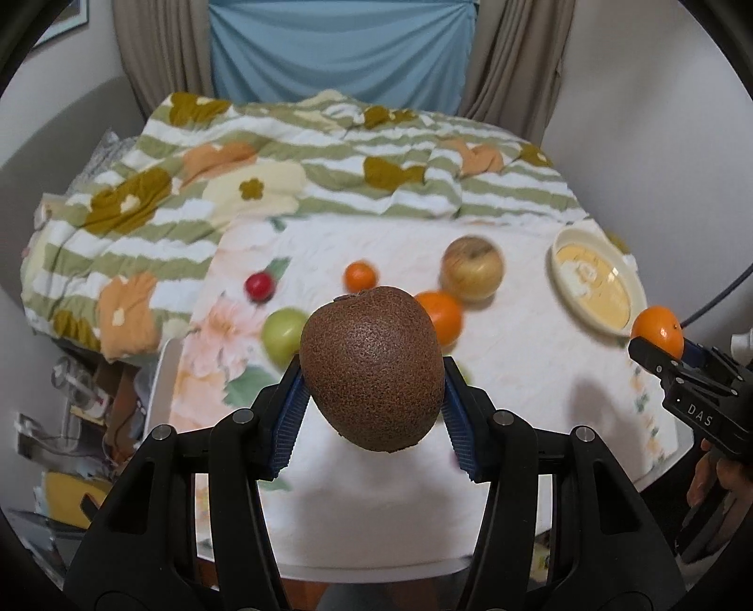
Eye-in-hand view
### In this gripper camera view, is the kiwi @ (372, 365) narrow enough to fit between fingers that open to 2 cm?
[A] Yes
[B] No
[B]

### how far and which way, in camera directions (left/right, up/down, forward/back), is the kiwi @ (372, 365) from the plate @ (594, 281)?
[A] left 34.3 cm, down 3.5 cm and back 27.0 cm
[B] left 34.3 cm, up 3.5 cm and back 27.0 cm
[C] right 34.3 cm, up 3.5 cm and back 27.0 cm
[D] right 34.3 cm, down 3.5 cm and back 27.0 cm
[A]

